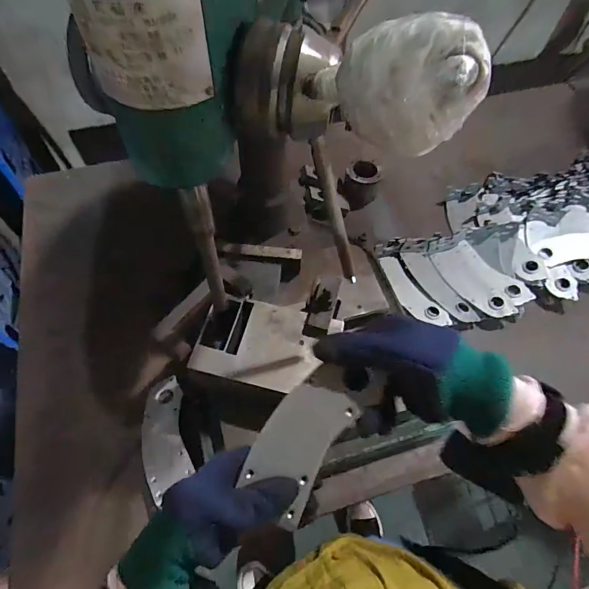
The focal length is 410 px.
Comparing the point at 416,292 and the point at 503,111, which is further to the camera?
the point at 503,111

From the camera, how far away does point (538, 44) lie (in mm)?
1465

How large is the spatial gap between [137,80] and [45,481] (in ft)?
1.96

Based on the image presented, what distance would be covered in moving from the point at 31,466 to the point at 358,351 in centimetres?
54.0

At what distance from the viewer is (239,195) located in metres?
0.64

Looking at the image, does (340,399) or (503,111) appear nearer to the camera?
(340,399)

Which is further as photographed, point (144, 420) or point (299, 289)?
point (299, 289)

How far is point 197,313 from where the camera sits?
52.3cm

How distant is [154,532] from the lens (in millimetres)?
337

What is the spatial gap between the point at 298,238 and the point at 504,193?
44.2 centimetres

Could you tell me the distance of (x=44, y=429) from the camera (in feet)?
2.00

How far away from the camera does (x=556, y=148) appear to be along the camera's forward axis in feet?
3.17

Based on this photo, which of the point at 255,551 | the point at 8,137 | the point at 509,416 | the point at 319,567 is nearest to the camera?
the point at 509,416

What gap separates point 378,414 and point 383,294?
363mm

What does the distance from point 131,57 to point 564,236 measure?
0.81m

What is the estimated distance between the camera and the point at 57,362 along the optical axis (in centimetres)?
64.9

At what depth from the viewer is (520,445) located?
340 millimetres

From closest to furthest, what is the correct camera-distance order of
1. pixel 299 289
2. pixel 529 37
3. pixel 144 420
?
pixel 144 420, pixel 299 289, pixel 529 37

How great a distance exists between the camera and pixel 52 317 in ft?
2.21

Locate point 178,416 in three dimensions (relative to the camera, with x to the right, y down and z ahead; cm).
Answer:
(-17.4, 18.2, 60.9)

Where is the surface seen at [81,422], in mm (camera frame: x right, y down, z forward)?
(-326, 196, 622)

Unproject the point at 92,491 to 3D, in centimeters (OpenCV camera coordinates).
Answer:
(-29.6, 28.7, 59.4)

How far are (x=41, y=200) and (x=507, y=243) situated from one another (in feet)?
2.98
